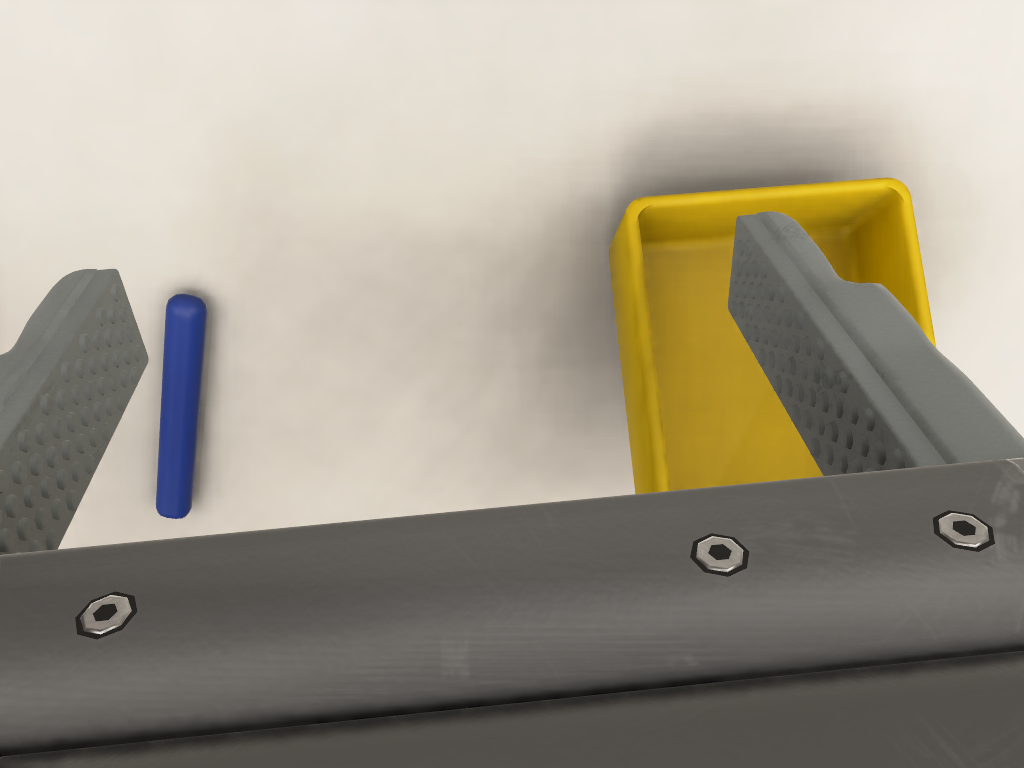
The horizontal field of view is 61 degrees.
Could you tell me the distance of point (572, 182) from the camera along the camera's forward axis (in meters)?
0.213

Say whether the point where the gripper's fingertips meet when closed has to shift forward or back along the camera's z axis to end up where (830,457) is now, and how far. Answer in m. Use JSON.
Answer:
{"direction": "back", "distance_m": 0.038}

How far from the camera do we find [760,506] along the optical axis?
7.7cm

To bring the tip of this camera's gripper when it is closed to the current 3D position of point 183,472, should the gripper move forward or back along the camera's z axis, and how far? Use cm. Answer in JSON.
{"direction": "forward", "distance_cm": 8.2}

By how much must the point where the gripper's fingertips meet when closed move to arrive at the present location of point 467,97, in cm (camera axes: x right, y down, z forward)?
(0.4, -4.8, 3.7)

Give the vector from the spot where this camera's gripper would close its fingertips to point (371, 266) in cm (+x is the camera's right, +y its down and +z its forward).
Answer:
(-2.2, -1.2, 5.9)

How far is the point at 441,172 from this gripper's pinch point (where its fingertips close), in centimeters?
5.7

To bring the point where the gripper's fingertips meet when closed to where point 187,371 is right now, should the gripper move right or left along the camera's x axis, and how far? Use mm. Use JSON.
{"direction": "left", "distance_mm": 70}

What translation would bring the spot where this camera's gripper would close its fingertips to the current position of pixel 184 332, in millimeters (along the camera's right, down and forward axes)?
(-68, 5, 56)

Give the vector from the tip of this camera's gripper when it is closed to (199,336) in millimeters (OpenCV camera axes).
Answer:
(-65, 6, 59)

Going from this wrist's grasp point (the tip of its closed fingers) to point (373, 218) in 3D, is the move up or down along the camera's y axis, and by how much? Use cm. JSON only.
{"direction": "up", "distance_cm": 2.3}

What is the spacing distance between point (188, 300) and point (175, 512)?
7.0 centimetres

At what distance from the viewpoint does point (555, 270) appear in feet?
0.742

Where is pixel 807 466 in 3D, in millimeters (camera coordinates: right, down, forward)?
(72, 20, 212)

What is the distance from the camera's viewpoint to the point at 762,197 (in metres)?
0.194

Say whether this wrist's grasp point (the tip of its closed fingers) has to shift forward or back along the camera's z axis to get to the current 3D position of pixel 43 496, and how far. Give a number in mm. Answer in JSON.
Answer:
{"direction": "back", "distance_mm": 41}

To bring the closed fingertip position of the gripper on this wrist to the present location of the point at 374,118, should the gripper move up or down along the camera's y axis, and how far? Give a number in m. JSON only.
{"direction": "up", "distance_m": 0.043}

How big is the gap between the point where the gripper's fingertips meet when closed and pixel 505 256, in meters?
0.064
